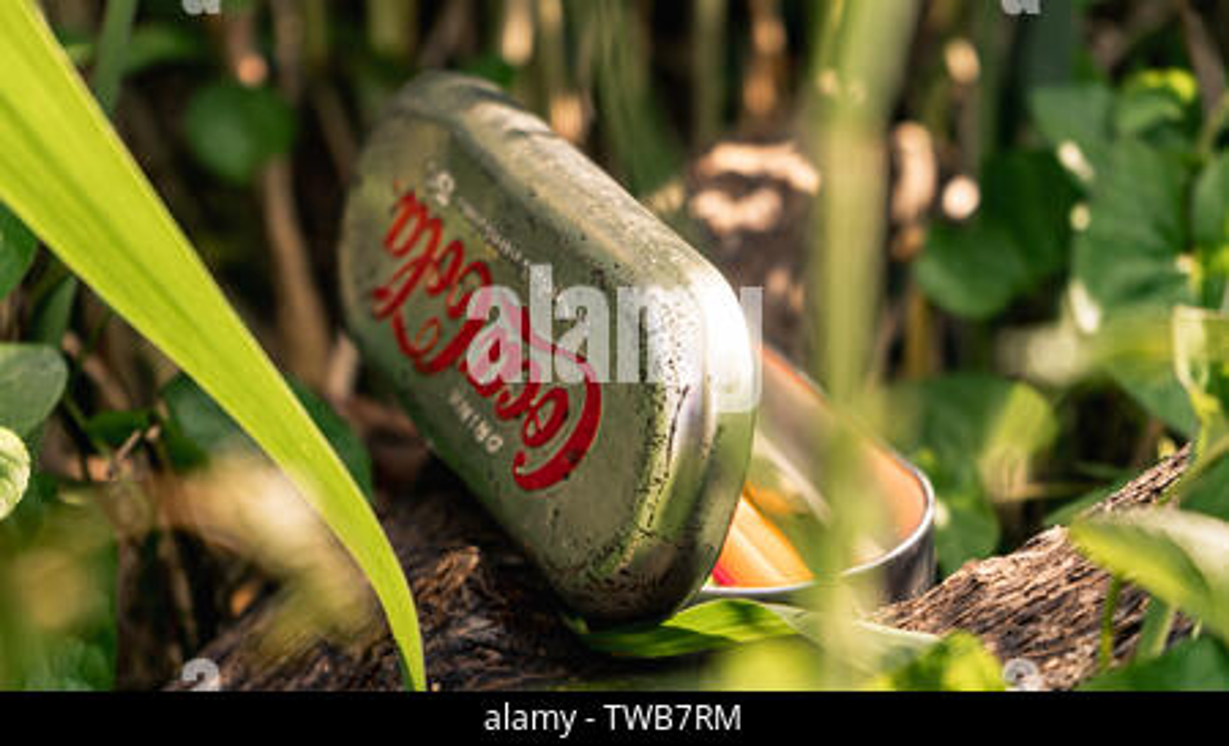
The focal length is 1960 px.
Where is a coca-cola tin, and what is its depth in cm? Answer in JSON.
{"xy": [558, 348], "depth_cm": 35.3}
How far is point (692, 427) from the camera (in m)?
0.328
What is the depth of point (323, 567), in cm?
39.4
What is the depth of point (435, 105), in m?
0.407
